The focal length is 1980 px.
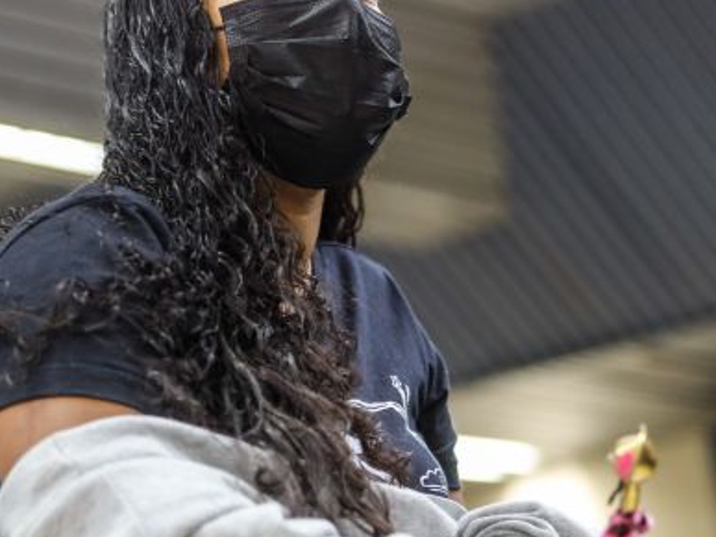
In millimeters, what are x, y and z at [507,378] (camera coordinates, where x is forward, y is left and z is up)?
(13053, -987, -725)

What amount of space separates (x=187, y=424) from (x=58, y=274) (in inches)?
7.5

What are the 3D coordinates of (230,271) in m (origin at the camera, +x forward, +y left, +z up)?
(1.78, 0.12, 0.00)

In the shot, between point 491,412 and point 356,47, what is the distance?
1371cm

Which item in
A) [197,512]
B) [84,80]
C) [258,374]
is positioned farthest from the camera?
[84,80]

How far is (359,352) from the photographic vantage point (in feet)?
6.67

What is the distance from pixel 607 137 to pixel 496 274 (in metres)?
1.75

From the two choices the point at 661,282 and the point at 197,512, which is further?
the point at 661,282

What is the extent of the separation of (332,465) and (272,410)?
0.22ft

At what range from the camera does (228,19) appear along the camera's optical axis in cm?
200

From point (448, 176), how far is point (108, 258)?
9.98 metres

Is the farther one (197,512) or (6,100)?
(6,100)

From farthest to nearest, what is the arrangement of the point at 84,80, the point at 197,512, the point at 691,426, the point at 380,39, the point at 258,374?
the point at 691,426
the point at 84,80
the point at 380,39
the point at 258,374
the point at 197,512

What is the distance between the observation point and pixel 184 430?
1.54 metres

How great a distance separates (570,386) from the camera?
48.5 feet

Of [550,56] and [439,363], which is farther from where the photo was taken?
[550,56]

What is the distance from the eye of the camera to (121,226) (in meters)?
1.76

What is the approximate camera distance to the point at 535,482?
18.4 metres

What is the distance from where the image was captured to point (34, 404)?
157 centimetres

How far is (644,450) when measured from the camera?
1.45 m

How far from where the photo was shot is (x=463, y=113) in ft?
36.6

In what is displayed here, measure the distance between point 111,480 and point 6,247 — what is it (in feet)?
1.25

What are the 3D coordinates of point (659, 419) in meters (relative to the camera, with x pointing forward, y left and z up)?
(16.43, -2.50, -1.25)
